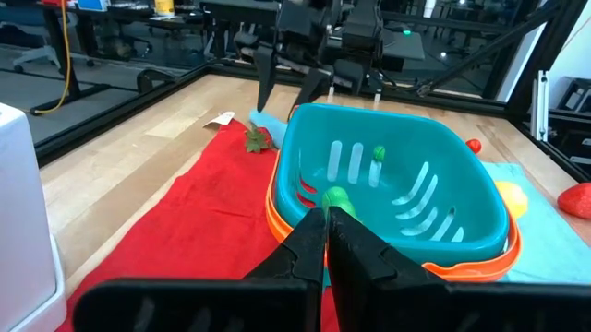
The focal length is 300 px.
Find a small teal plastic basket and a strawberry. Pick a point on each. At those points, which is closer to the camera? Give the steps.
Small teal plastic basket: at (426, 199), depth ≈ 31.5 cm
Strawberry: at (575, 197), depth ≈ 36.1 cm
Comparison: 31.5 < 36.1
Closer to the camera: small teal plastic basket
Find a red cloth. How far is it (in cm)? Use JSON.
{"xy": [201, 236], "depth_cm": 27.2}
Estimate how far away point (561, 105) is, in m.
3.049
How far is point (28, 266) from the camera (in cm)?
17.4
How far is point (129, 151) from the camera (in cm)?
38.3
